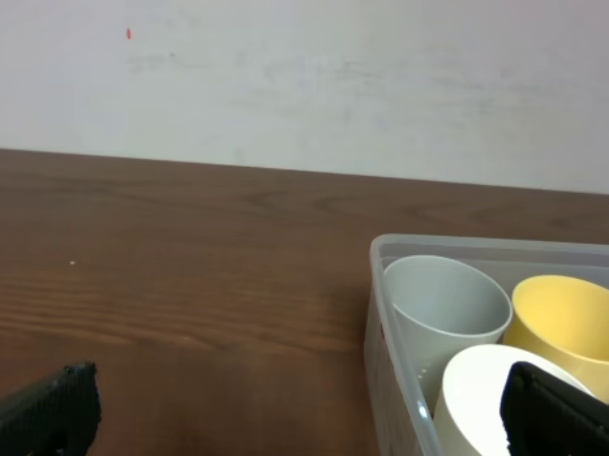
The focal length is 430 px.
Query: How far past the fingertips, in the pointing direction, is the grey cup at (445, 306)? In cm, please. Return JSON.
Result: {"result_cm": 17.2}
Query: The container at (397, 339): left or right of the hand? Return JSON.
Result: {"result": "right"}
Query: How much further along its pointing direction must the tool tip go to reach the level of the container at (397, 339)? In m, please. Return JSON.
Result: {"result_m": 0.095}
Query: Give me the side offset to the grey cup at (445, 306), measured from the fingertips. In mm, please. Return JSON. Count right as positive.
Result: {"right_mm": 105}
